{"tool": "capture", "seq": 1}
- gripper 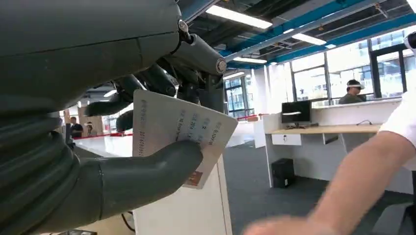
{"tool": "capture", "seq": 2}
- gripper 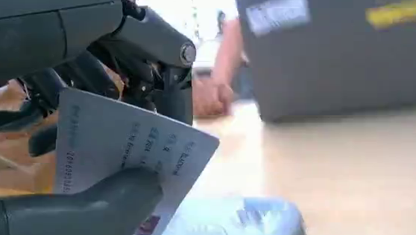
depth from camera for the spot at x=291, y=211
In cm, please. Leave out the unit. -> 18.0
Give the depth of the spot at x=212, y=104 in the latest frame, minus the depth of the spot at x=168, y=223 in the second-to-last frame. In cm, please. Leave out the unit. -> 18.3
